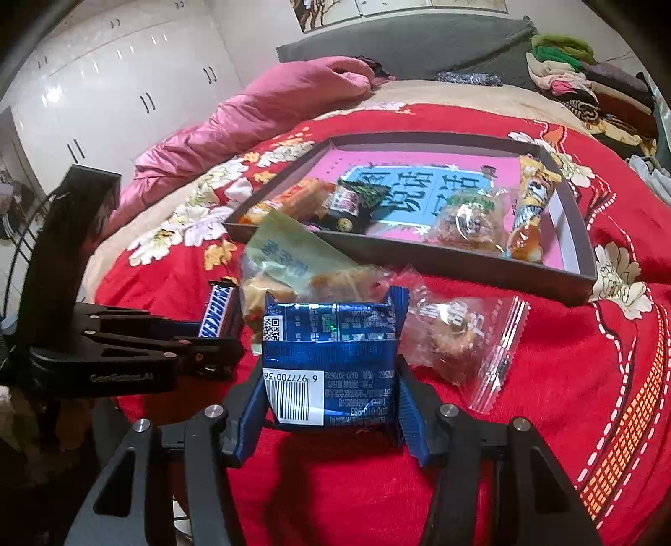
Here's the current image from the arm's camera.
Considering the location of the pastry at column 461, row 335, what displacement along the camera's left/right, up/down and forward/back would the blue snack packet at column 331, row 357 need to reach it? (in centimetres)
right by 5.7, then up by 0.5, then forward by 0.9
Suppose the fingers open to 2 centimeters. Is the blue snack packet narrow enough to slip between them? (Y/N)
N.
